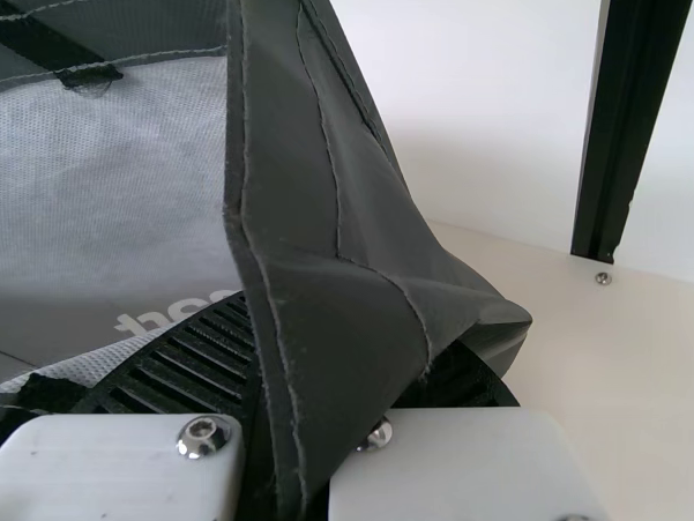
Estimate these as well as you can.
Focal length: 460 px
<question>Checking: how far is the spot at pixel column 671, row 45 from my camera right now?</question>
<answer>260 millimeters</answer>
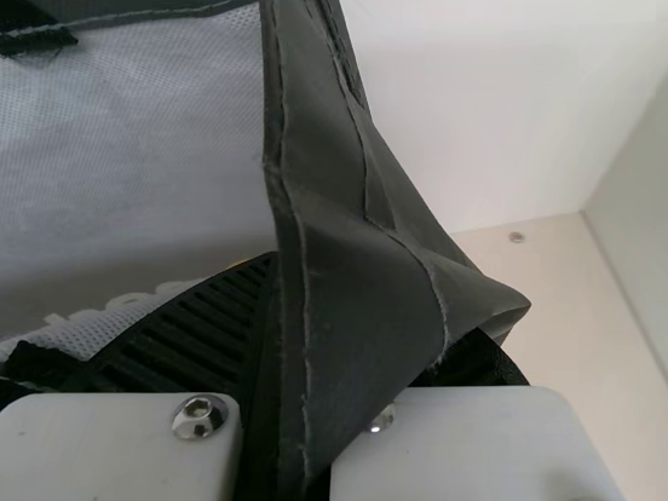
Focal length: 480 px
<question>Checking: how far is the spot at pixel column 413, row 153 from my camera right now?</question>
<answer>424 millimeters</answer>
